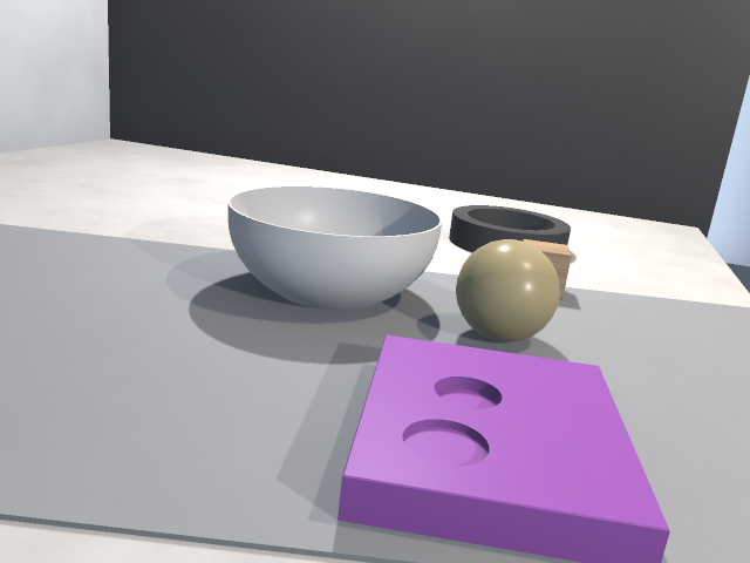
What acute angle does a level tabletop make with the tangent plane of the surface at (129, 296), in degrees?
0 deg
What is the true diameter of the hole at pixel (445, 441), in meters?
0.031 m
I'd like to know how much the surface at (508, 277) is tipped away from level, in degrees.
59 deg
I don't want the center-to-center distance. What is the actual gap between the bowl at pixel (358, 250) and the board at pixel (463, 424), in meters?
0.049 m
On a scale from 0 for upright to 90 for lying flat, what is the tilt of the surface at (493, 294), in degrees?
11 deg
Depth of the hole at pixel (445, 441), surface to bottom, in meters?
0.003 m
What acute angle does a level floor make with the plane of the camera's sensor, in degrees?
72 deg
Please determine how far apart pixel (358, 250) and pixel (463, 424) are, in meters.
0.133 m
